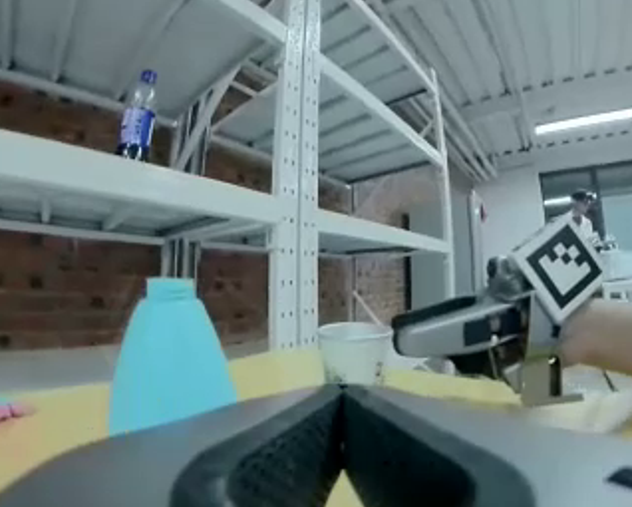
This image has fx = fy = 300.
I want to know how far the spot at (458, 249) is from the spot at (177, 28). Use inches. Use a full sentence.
The estimated distance from the spot at (177, 28) to the spot at (458, 249) is 80.9 in.
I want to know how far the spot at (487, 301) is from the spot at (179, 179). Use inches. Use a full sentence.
The estimated distance from the spot at (179, 179) to the spot at (487, 301) is 16.5 in.
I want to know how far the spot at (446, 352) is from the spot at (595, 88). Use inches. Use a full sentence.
The estimated distance from the spot at (595, 88) to the spot at (446, 352) is 144.4 in.
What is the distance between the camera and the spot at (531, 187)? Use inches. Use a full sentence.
The distance from the camera to the spot at (531, 187) is 157.4 in.
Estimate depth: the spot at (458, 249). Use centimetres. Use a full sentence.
The z-distance from the camera to the spot at (458, 249) is 203.0 cm.
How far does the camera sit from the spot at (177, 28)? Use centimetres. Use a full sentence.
The spot at (177, 28) has a depth from the camera of 56.8 cm.
